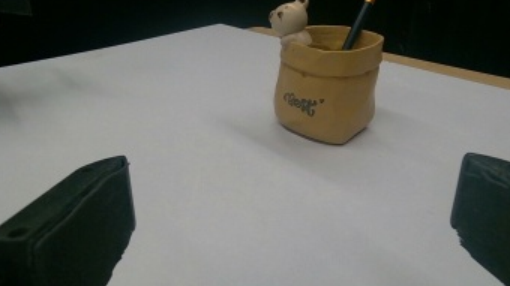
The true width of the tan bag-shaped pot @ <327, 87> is 7 cm.
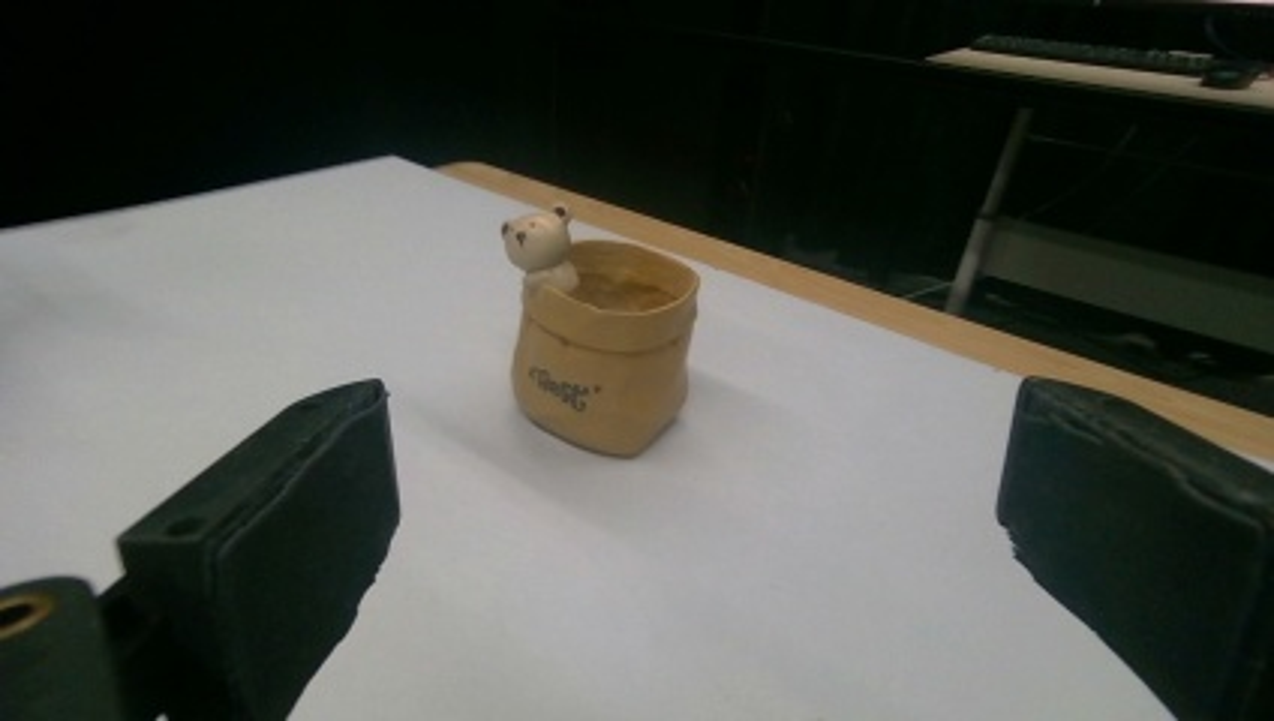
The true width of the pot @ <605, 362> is 8 cm.
